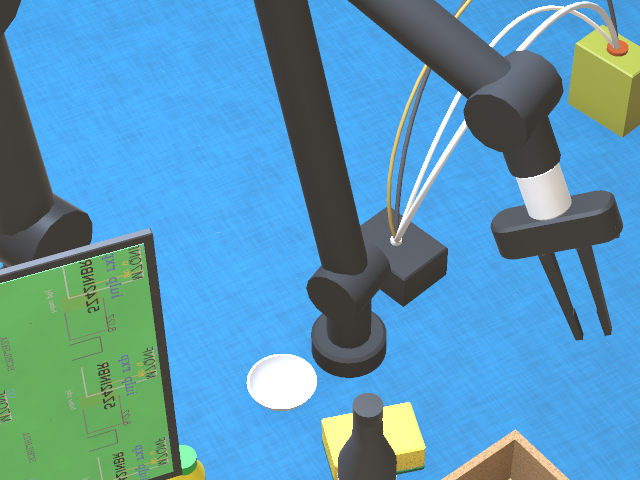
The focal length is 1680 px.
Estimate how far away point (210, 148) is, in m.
2.22
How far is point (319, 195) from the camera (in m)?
1.78
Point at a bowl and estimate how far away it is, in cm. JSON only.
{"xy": [281, 382], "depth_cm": 194.9}
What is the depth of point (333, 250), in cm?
183.2
